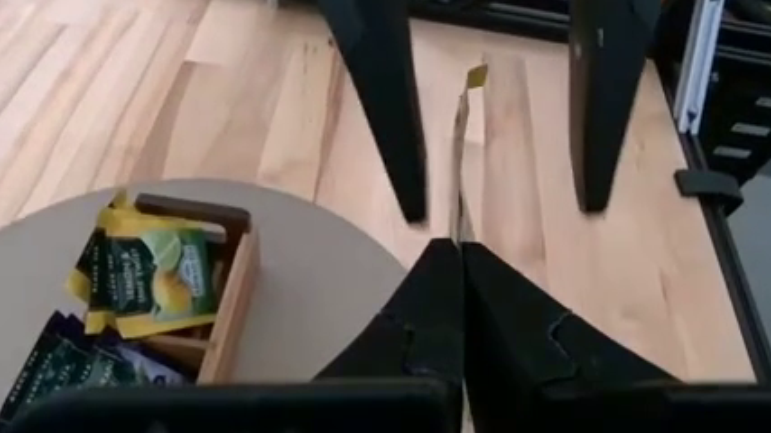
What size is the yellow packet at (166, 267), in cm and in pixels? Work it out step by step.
True size: about 6.7 cm
Edge pixels: (109, 275), (220, 261)
Size in pixels = sqrt((220 - 109)^2 + (275 - 261)^2) = 112 px
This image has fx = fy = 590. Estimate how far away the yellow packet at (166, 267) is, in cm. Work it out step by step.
Distance from the camera = focal length * true size / size in pixels = 590 * 6.7 / 112 = 35.3 cm
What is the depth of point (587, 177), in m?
0.116
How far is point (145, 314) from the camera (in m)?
0.317
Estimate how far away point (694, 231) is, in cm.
49.7
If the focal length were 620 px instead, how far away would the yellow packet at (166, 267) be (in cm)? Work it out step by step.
Distance from the camera = focal length * true size / size in pixels = 620 * 6.7 / 112 = 37.1 cm
